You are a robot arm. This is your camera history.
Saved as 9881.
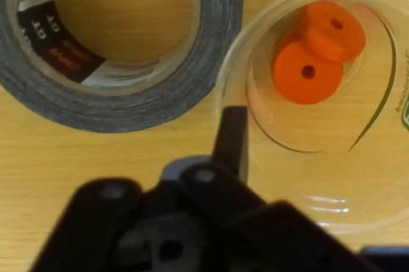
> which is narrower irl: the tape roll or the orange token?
The orange token.
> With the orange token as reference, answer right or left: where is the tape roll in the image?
Left.
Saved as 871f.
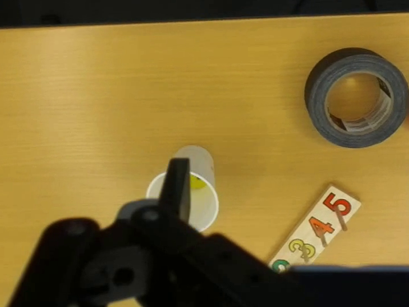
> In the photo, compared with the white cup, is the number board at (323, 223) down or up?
Down.
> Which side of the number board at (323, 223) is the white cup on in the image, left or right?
Left.
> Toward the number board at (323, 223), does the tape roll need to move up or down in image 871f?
Down.
